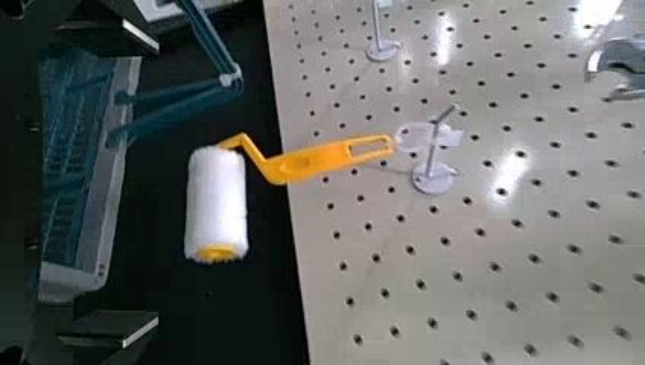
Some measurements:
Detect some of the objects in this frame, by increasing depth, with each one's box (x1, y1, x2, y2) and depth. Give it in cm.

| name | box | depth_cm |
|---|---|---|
| yellow paint roller | [184, 134, 394, 263] | 22.3 |
| white perforated pegboard | [265, 0, 645, 365] | 24.9 |
| gray plastic crate | [40, 50, 140, 303] | 25.6 |
| white pegboard hook | [394, 103, 464, 195] | 29.3 |
| white pegboard hook | [367, 0, 400, 62] | 37.8 |

